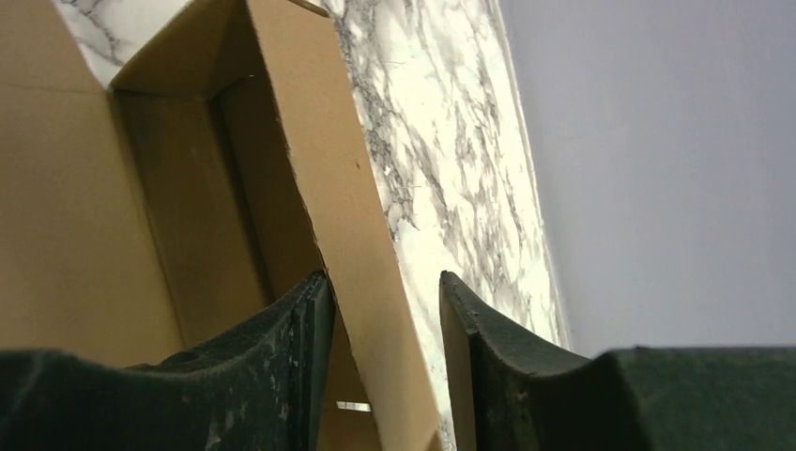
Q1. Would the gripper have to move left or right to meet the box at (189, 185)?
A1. left

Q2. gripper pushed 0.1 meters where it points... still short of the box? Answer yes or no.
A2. no

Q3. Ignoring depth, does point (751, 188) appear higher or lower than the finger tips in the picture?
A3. higher

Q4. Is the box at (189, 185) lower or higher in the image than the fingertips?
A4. higher

